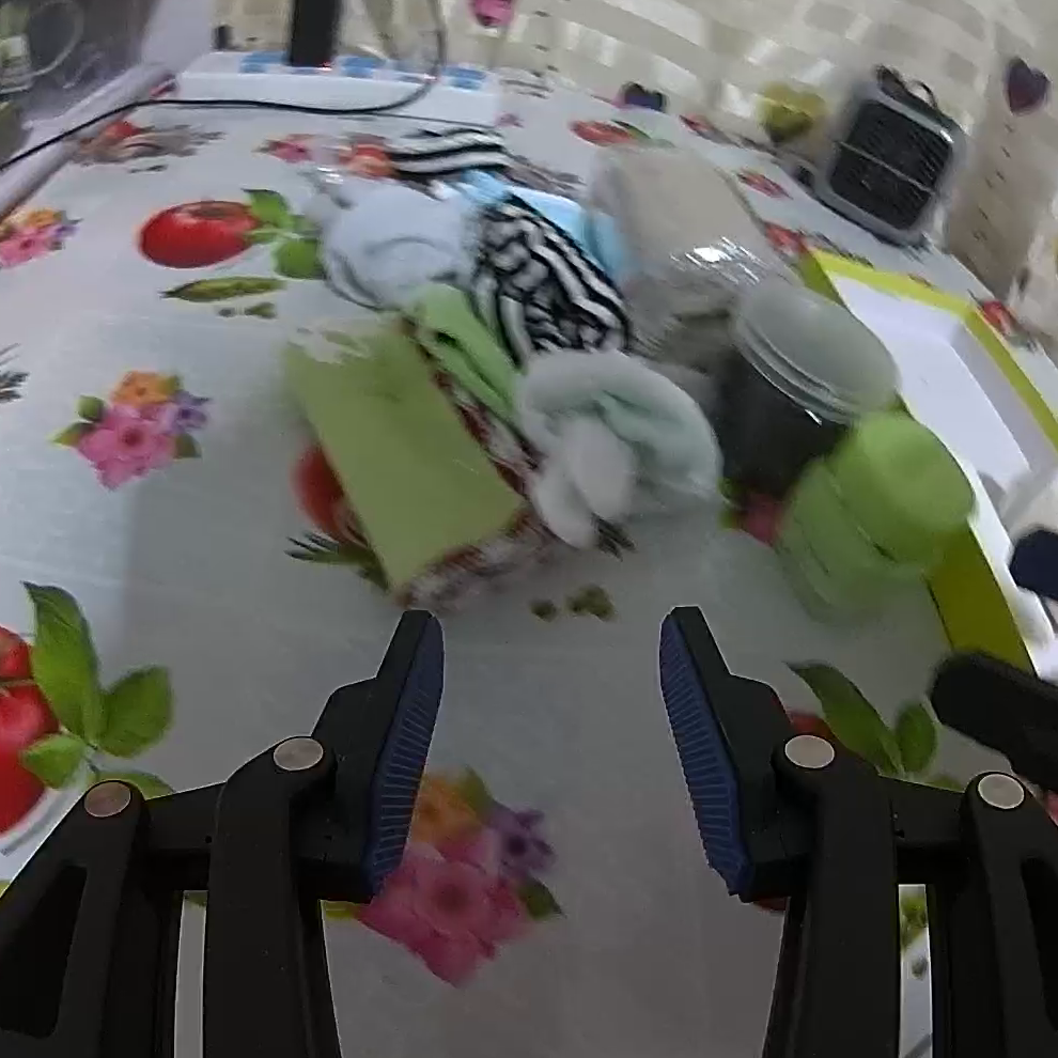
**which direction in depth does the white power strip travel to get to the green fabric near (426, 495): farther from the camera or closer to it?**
closer

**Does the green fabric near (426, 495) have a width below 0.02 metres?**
no

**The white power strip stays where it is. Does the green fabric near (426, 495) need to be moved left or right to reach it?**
left

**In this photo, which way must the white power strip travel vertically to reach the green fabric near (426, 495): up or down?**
down

